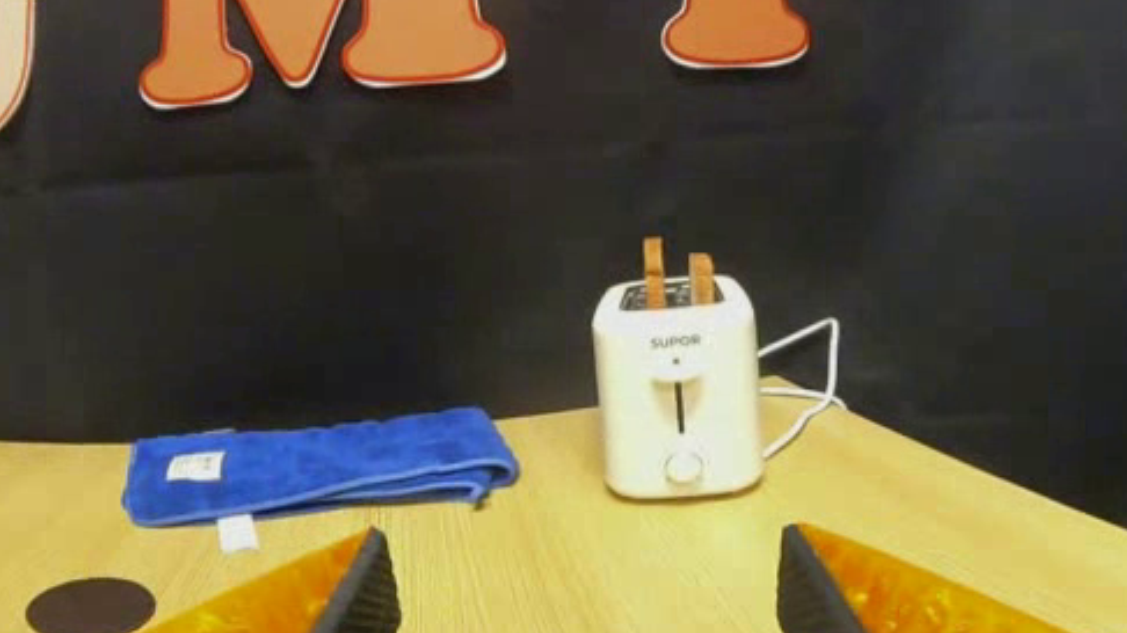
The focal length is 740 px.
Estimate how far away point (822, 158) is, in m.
0.832
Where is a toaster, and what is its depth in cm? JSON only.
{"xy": [675, 383], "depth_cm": 54.2}
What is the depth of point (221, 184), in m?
0.712
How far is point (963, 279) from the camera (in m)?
0.825
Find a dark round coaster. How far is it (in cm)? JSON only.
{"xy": [91, 606], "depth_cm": 34.6}
